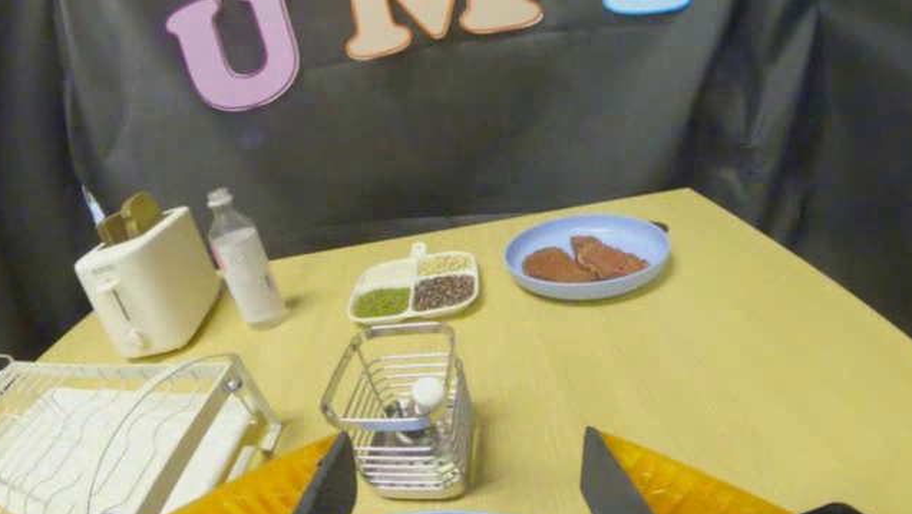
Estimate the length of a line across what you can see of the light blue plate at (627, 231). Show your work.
Actual span ~ 19.8 cm
Opposite edges: (505, 257), (668, 257)
Apparent span = 668 - 505 = 163 px
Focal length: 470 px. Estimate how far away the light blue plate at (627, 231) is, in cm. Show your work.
Depth = focal length * actual span / apparent span = 470 * 19.8 / 163 = 57.1 cm
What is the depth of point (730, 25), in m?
0.67
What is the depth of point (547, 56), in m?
0.74
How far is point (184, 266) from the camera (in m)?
0.59
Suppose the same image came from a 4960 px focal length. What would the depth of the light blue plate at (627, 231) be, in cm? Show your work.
Depth = focal length * actual span / apparent span = 4960 * 19.8 / 163 = 602.5 cm
